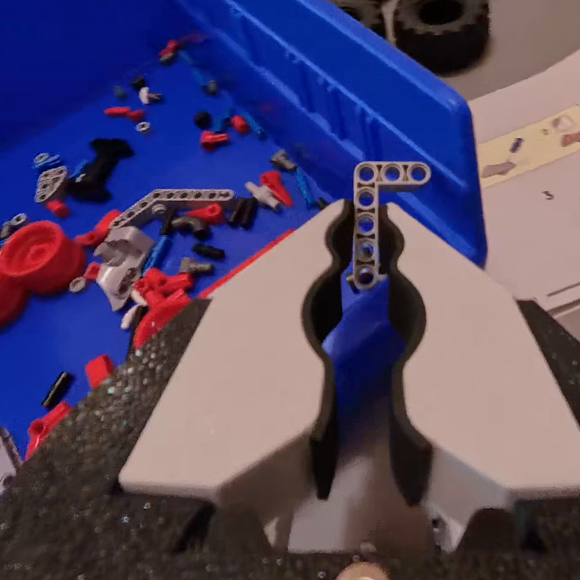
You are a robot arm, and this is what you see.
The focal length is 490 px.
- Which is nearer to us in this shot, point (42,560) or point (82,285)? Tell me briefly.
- Should be point (42,560).
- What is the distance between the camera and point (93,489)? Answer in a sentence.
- It's roughly 70 mm from the lens.
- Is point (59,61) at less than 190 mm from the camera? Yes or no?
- no
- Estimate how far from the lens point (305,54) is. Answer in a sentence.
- Point (305,54) sits about 177 mm away.
